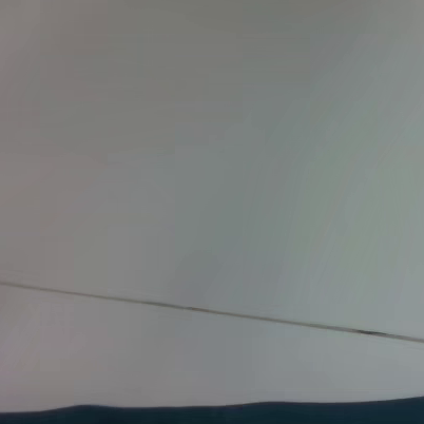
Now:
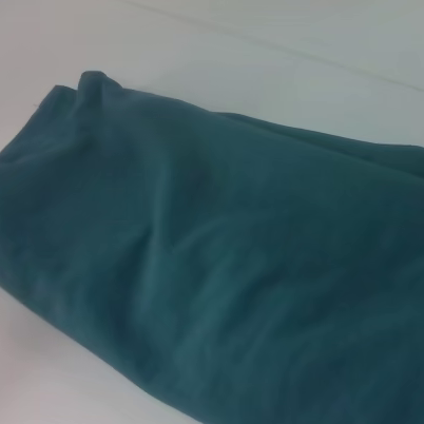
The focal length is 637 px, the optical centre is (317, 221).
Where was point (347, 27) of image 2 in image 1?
[21, 240]
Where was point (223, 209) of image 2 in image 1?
out of view
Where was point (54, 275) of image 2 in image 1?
out of view
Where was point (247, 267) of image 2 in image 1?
out of view
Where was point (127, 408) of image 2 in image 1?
out of view
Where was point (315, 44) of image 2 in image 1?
out of view
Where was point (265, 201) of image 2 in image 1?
out of view
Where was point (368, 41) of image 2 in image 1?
[44, 253]
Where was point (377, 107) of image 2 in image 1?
[52, 330]
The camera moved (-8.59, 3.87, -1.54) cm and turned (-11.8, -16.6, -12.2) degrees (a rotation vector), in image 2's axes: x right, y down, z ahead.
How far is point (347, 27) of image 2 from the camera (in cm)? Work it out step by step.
Same point in image 1: (21, 240)
Lens distortion: too large to triangulate
Depth ≈ 51.6 cm
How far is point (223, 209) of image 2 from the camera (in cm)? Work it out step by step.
Same point in image 1: out of view, so can't triangulate
Depth ≈ 41.6 cm
